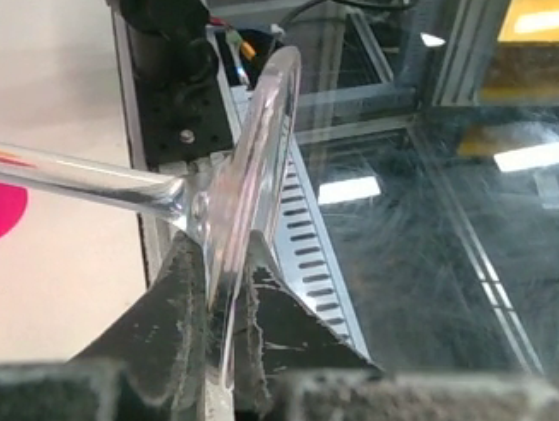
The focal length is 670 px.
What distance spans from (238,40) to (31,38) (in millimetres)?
195

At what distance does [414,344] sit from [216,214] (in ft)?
1.066

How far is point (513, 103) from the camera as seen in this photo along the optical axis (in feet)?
1.853

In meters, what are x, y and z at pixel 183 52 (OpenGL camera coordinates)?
(-0.076, 0.125, -0.513)

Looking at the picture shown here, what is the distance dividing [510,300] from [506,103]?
189mm

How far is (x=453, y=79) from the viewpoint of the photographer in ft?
1.901

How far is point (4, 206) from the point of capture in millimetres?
485

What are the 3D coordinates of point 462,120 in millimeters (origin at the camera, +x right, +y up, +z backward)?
(148, 74, -550)

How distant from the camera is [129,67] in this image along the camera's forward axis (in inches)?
22.73

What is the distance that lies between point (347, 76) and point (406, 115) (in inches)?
2.51

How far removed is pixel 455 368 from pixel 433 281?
2.40 inches

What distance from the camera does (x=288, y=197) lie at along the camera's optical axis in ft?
1.634

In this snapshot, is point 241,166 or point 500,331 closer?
point 241,166

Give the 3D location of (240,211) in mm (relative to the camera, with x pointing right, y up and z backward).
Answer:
(-8, 0, -132)

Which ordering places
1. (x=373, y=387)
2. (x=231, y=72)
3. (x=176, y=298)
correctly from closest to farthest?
(x=373, y=387) → (x=176, y=298) → (x=231, y=72)

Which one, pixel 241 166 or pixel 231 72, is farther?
pixel 231 72

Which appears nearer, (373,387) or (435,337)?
(373,387)

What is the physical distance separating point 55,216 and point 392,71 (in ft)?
1.013

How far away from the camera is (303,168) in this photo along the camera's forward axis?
515 mm

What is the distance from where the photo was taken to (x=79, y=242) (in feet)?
1.548

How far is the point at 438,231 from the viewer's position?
1.588 ft

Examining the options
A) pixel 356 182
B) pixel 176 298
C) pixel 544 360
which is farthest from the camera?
pixel 356 182

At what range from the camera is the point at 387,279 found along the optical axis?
0.460 m
